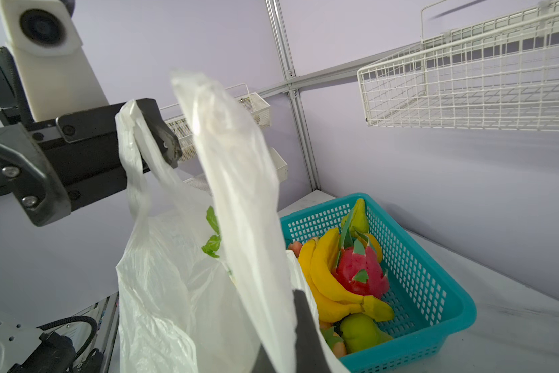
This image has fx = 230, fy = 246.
To tap the green pear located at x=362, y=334 on the edge farthest from the gripper, which edge should the gripper aim for, right or left as seen by the camera?

right

If this photo were flipped horizontally, would the dragon fruit located at x=359, y=274 appear on the left or right side of the gripper?

left

